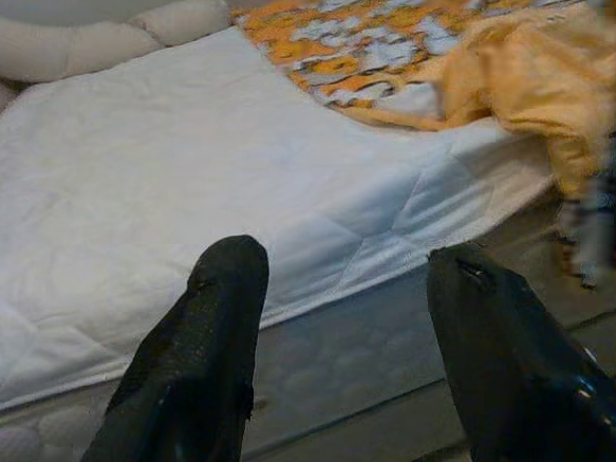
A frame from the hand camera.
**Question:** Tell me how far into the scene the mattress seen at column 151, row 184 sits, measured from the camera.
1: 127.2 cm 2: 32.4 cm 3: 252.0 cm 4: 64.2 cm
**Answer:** 4

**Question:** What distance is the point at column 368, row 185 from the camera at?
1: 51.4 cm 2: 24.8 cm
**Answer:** 1

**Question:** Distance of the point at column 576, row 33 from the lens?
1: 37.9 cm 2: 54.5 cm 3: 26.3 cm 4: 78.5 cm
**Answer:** 2

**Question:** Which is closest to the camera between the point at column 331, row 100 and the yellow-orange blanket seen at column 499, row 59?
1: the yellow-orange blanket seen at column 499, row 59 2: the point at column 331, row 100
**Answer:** 1

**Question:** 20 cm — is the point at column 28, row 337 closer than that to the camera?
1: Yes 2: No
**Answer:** 2

